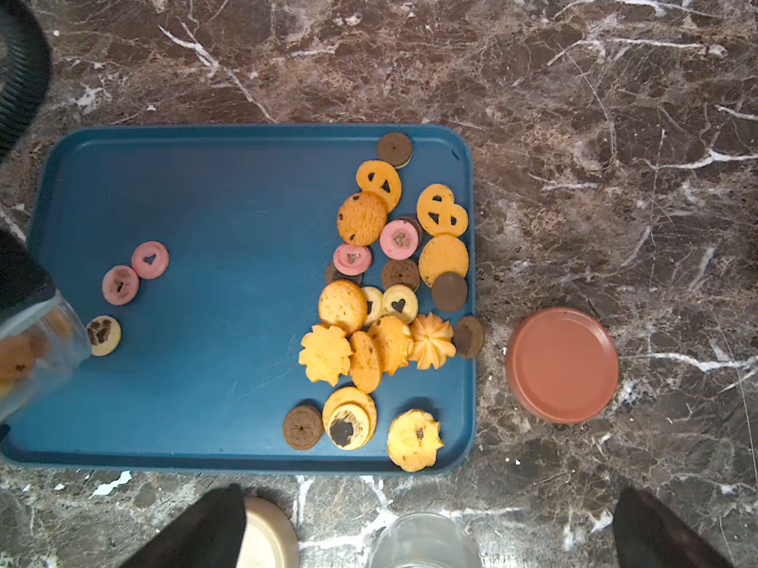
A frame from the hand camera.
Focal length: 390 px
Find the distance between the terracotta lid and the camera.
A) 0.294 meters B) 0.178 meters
A)
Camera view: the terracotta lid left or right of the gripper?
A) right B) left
A)
